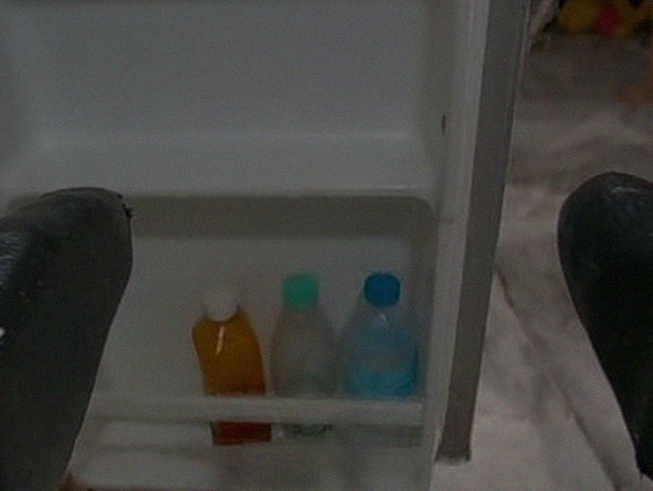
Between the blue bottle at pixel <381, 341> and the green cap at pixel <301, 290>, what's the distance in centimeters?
around 7.9 cm

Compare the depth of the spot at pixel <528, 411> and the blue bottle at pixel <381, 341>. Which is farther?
the spot at pixel <528, 411>

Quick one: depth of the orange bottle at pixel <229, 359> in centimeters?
around 63.0 cm

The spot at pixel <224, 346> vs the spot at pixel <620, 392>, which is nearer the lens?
the spot at pixel <620, 392>

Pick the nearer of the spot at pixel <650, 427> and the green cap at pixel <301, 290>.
the spot at pixel <650, 427>

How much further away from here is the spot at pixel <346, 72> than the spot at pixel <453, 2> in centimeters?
around 7.3 cm

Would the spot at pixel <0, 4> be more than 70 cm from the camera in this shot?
no

